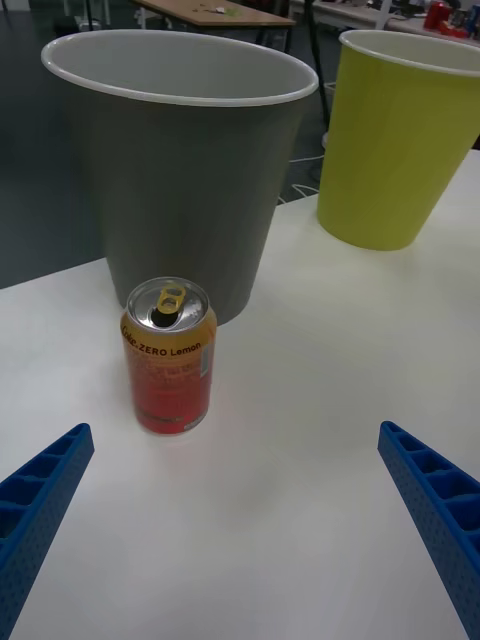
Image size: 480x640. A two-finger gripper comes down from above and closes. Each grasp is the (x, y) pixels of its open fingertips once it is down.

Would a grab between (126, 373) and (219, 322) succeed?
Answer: Yes

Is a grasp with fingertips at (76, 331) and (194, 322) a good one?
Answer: No

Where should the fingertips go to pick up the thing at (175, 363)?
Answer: [[106, 340], [229, 335]]

